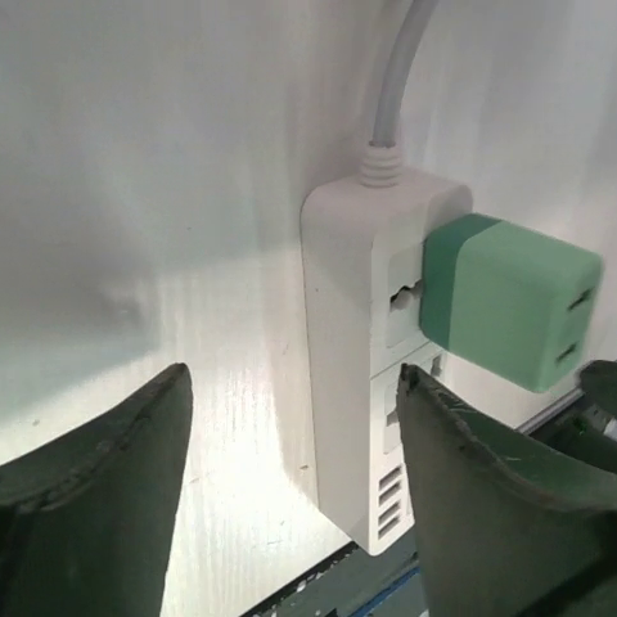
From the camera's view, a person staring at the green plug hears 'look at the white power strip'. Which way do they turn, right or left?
left
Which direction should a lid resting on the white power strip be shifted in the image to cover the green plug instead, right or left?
right
